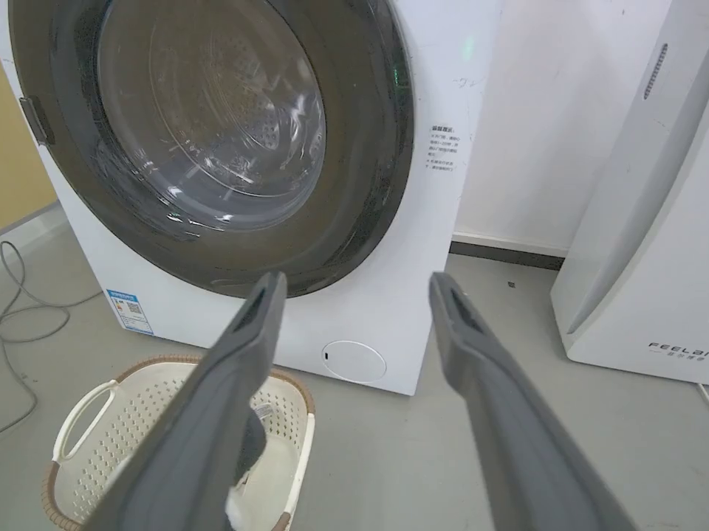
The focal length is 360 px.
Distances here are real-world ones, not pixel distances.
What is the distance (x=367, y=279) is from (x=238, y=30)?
1.095ft

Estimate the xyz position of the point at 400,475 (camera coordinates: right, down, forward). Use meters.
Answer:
(0.072, 0.327, 0.565)

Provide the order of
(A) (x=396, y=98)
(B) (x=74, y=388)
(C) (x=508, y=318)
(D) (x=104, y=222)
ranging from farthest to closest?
(C) (x=508, y=318) → (B) (x=74, y=388) → (D) (x=104, y=222) → (A) (x=396, y=98)

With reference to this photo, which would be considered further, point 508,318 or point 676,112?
point 508,318

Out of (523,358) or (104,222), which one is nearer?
(104,222)

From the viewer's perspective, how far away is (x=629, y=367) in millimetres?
704

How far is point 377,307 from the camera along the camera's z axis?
53.7 centimetres

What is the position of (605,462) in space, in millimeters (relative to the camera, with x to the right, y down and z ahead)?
(408, 320, 583)

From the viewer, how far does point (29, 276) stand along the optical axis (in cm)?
92.8

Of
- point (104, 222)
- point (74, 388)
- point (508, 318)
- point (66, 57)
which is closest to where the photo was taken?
point (66, 57)

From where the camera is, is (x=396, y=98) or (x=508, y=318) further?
(x=508, y=318)

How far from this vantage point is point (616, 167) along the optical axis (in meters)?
0.64

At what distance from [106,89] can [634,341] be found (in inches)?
36.51

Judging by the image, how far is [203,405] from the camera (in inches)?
2.71

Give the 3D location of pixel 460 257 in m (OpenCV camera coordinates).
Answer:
(0.303, -0.022, 1.045)

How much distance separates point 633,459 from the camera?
58.3 centimetres

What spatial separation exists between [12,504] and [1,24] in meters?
0.66

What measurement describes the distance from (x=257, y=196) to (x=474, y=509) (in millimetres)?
553

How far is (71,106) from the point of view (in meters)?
0.44

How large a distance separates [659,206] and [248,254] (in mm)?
615

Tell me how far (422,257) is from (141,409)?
47.8cm

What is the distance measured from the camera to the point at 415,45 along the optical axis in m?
0.34

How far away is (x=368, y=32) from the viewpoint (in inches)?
12.11
